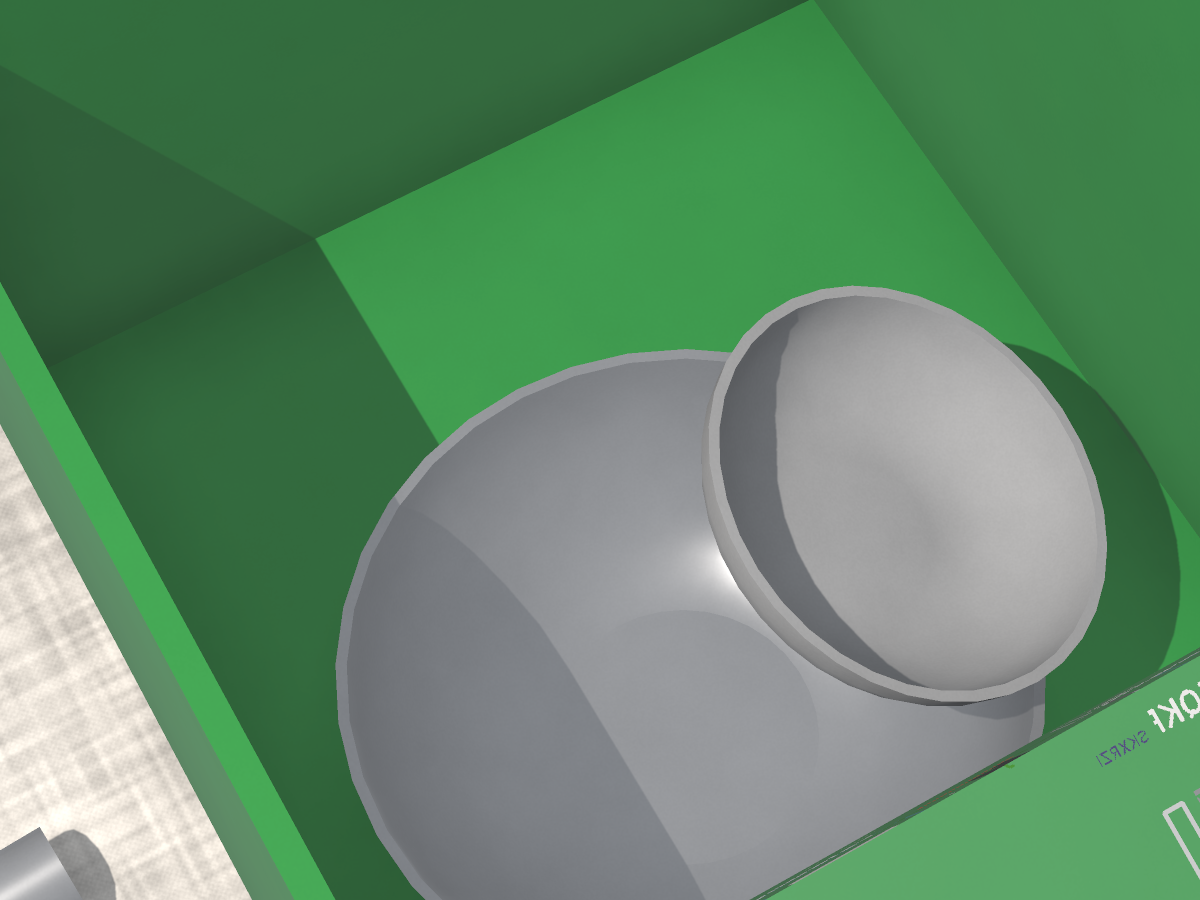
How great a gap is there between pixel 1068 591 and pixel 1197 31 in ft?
0.503

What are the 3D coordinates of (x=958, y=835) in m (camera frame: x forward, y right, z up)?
(0.668, 0.085, -0.091)

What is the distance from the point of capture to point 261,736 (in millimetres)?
808

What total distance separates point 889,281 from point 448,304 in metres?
0.136

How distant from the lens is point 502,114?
34.41 inches

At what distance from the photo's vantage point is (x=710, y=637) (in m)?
0.817

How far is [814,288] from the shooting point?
2.855ft

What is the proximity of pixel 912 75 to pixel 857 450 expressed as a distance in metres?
0.157

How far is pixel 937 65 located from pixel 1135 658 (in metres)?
0.186

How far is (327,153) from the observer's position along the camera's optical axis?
840 mm

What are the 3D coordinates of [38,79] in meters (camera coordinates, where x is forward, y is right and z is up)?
(0.735, -0.146, 0.097)

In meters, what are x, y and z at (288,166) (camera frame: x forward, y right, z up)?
(0.834, -0.092, 0.084)

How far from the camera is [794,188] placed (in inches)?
34.85

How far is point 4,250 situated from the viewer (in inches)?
31.22

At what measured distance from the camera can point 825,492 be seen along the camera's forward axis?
75.6 cm

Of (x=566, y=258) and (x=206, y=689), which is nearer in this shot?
(x=206, y=689)

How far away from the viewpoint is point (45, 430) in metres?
0.609

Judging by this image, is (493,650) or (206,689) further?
(493,650)

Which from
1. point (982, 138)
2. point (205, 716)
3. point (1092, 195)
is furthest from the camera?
point (982, 138)

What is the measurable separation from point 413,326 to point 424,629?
0.113 metres

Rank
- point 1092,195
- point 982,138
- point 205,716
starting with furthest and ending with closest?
point 982,138 > point 1092,195 > point 205,716

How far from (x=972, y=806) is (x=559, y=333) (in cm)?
24.9

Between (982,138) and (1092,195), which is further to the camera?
(982,138)
